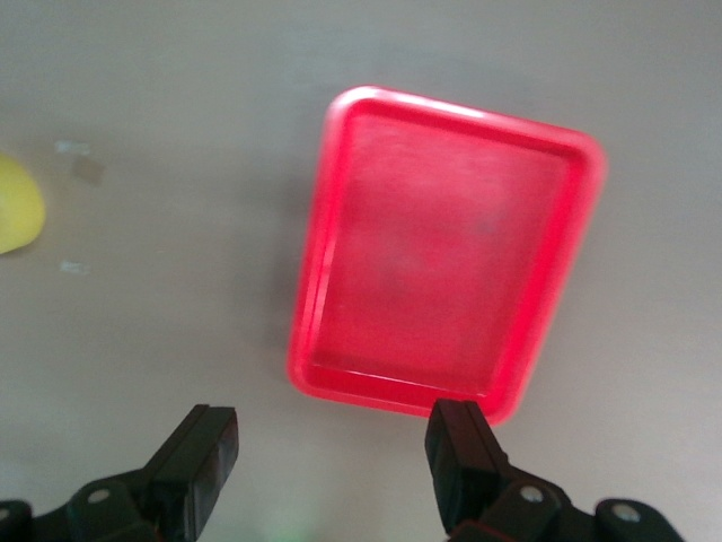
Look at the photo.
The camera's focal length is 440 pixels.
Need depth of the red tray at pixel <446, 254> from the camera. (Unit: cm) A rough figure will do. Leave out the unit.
47
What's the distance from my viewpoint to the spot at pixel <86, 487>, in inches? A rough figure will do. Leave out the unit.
4
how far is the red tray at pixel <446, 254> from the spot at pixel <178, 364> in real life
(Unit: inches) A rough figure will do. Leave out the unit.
13
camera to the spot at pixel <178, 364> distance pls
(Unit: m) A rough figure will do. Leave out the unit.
0.52
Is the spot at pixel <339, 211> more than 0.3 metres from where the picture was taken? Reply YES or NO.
YES
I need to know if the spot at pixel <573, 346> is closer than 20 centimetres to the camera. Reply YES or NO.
NO
